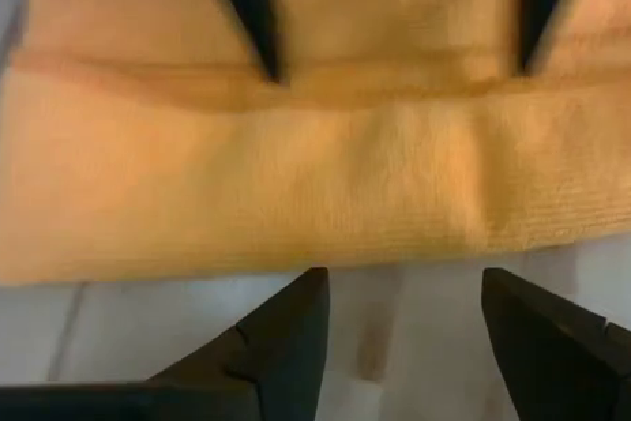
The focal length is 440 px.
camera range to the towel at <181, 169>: 0.117 metres
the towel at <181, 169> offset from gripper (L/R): 0.063 metres to the left
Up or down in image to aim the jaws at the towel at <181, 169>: up
